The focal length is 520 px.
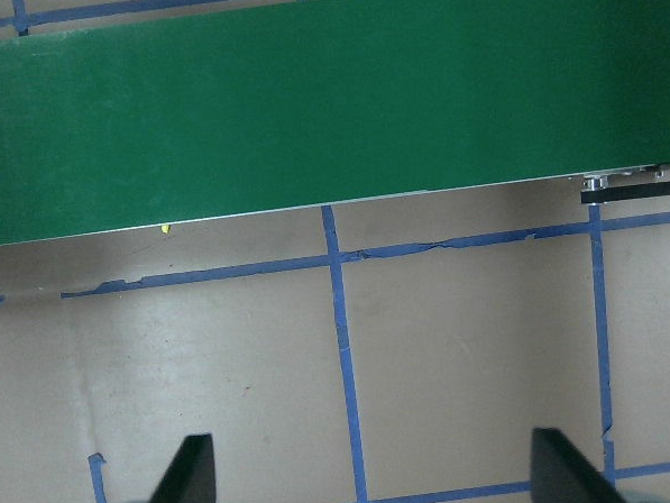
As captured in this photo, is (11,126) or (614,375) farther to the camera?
(614,375)

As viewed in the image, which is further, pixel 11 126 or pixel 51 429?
pixel 51 429

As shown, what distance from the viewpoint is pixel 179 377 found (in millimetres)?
480

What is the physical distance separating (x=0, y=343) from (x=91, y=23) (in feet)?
0.980

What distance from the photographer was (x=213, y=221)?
465 mm

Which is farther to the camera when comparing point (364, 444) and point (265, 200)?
point (364, 444)

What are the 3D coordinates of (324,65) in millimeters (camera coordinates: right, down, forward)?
(-8, -138, 387)

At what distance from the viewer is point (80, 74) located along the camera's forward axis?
385 millimetres

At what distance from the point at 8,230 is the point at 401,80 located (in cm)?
31.8

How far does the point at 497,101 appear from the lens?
391mm

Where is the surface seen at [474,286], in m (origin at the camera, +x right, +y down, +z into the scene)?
(0.127, 0.032, 0.476)

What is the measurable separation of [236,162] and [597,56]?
28.3 centimetres

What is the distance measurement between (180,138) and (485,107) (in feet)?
0.756

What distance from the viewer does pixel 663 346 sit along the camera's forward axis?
486 mm

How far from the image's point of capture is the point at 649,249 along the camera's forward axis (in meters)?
0.476

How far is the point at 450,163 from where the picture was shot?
393mm

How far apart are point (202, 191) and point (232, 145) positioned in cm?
4.2

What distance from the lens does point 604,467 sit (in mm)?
497

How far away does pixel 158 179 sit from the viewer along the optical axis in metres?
0.391

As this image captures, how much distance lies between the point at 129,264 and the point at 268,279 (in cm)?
12.6

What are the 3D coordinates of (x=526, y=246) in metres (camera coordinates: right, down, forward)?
(0.175, -0.005, 0.473)
